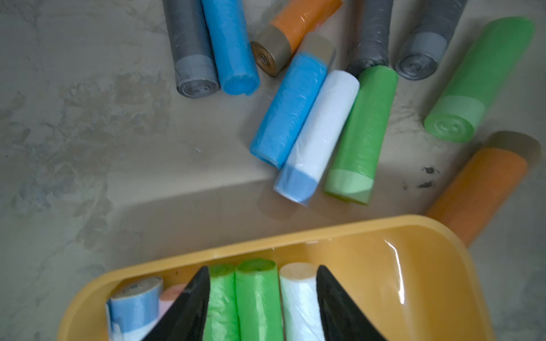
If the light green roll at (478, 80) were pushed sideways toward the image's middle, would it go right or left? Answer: left
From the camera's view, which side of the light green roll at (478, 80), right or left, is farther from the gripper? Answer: right
